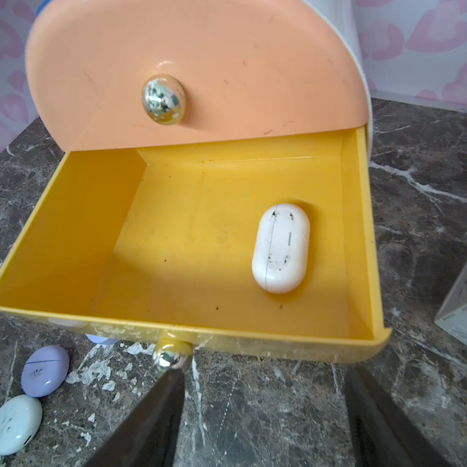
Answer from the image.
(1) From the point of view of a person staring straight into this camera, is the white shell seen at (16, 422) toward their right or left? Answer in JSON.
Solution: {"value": "right"}
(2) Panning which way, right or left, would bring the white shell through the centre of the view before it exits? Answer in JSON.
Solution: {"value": "left"}
